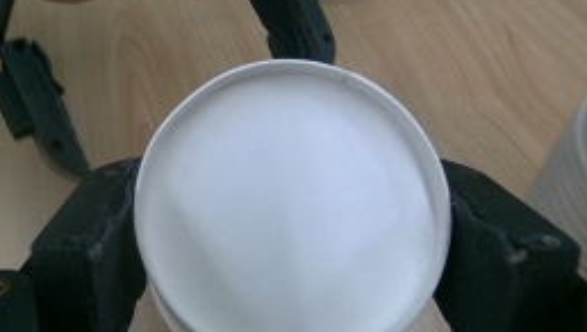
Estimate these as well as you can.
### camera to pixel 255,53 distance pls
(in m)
0.315

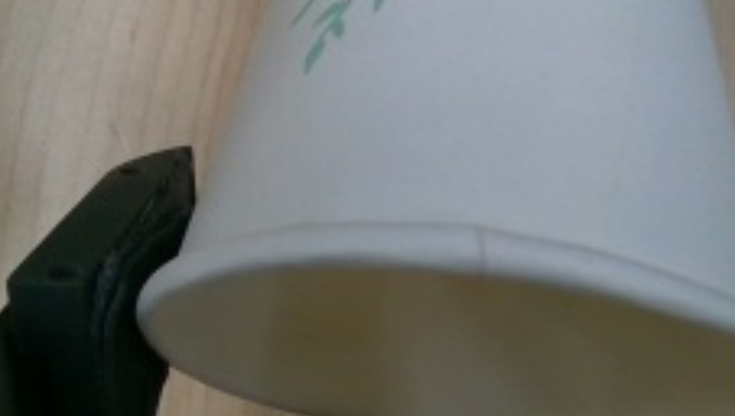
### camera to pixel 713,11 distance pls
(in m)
0.212

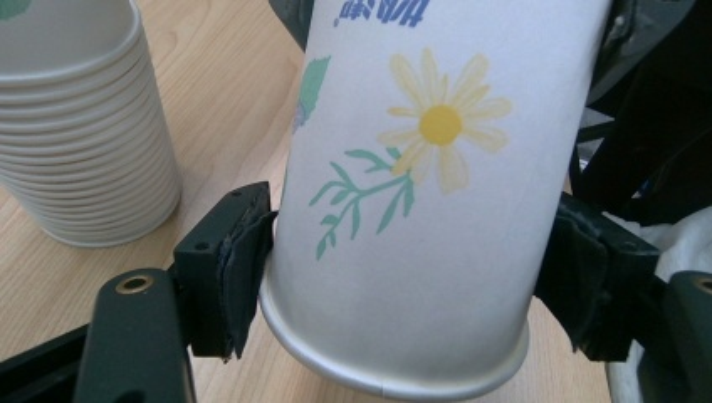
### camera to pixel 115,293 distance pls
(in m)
0.062

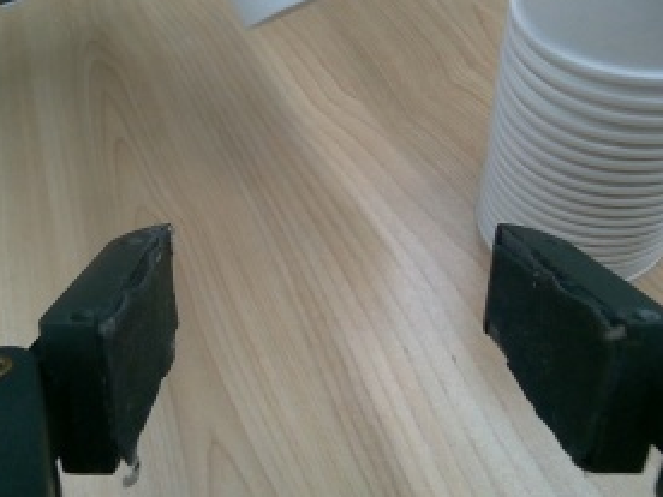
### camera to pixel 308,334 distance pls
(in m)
0.213

